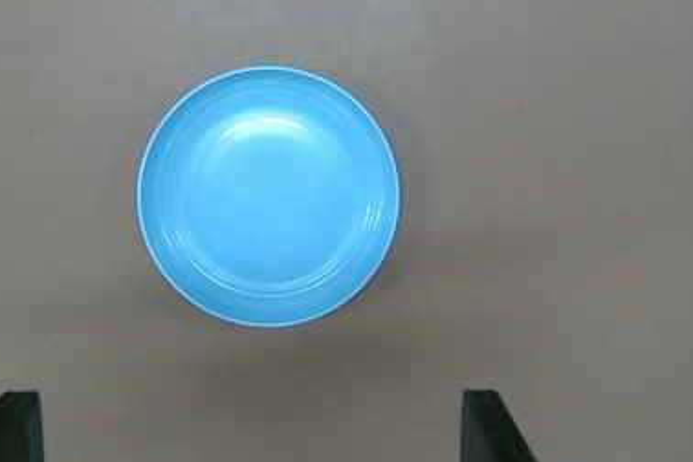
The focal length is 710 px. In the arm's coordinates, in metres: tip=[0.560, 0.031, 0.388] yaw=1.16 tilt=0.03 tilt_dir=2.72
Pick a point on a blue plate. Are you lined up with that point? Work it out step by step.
Blue plate: pixel (266, 175)
Spot straight below the gripper: (286, 185)
Error right in the image ≈ -0.016 m
Error up in the image ≈ 0.008 m
Image right, in the arm's axes = (cos(yaw), sin(yaw)) = (cos(1.16), sin(1.16)) = (0.399, 0.917)
Image up, in the arm's axes = (-sin(yaw), cos(yaw)) = (-0.917, 0.399)
Move = error right · image right + error up · image up = -0.016 · (0.399, 0.917) + 0.008 · (-0.917, 0.399) = (-0.014, -0.011) m
New position = tip + move = (0.560, 0.031) + (-0.014, -0.011) = (0.546, 0.020) m
Length of the move = √((-0.014)² + (-0.011)²) = 0.018 m
Lined up (within 0.02 m)? 0.018 < 0.02, so yes
